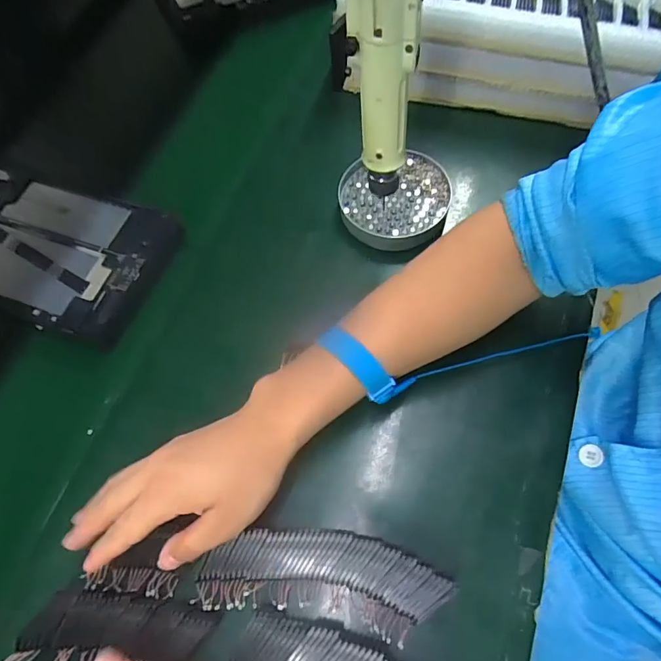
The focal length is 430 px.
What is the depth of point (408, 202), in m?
0.44
